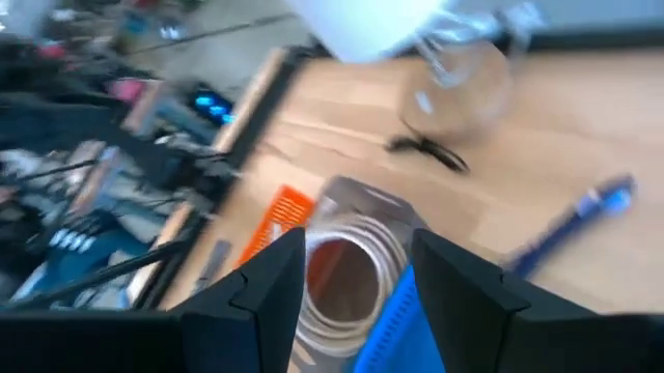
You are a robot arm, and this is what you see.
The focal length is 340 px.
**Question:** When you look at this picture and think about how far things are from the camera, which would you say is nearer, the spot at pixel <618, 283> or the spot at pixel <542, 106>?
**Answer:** The spot at pixel <618, 283>

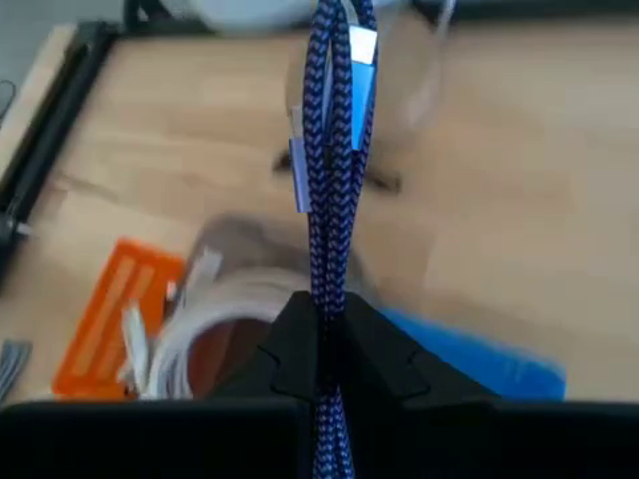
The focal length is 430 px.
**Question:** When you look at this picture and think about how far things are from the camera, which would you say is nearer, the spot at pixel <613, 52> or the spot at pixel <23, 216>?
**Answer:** The spot at pixel <613, 52>

